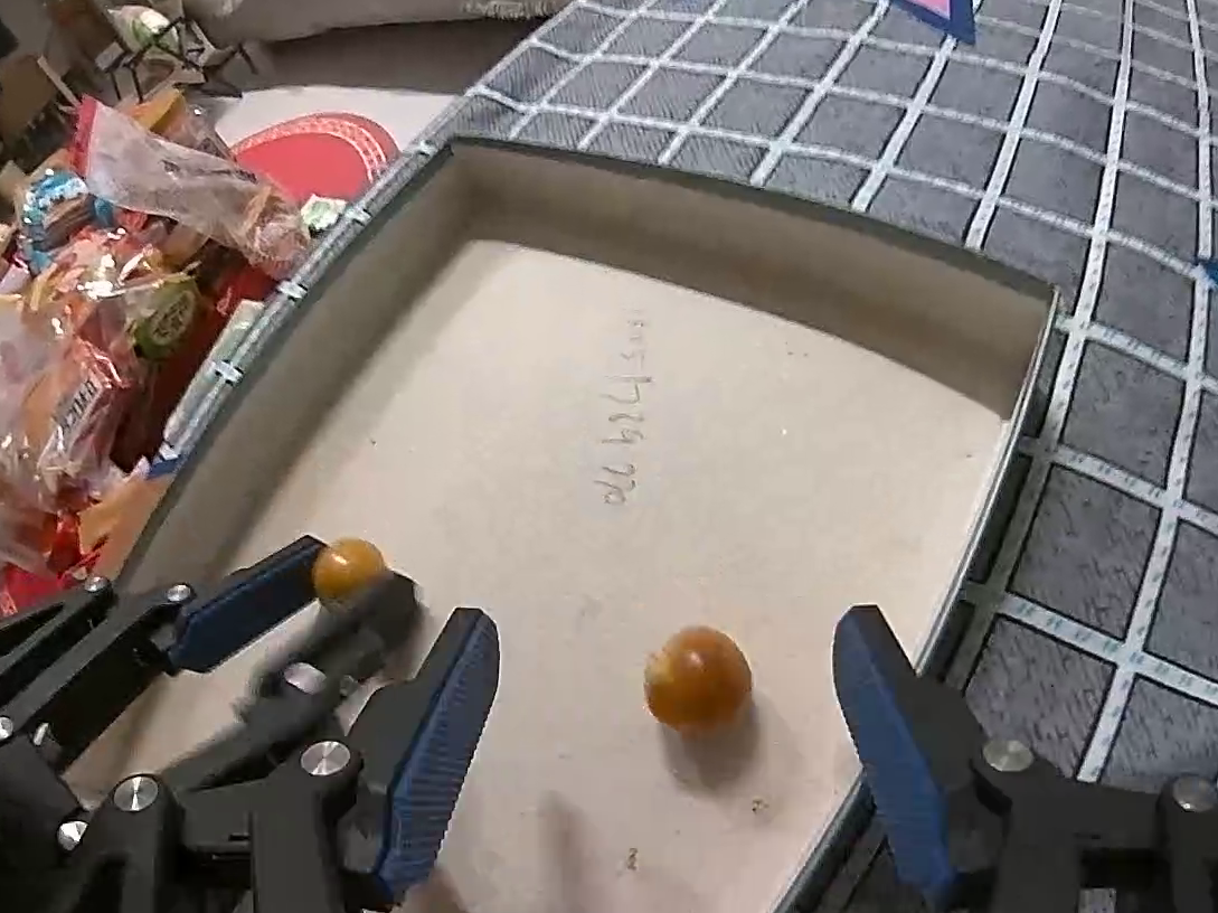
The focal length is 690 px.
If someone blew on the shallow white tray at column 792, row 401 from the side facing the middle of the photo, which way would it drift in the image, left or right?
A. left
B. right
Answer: B. right
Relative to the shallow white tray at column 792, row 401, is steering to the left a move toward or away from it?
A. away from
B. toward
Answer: A. away from
